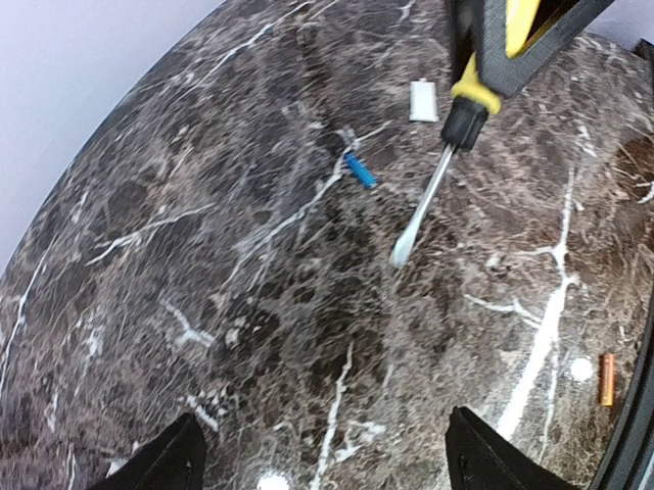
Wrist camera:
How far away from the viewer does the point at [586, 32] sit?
Looks like 0.360 metres.
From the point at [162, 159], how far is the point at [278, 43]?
I get 0.223 metres.
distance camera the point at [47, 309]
It's 0.325 metres away.
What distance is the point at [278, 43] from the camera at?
I'd estimate 0.423 metres.
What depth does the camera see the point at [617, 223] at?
Around 0.253 metres.
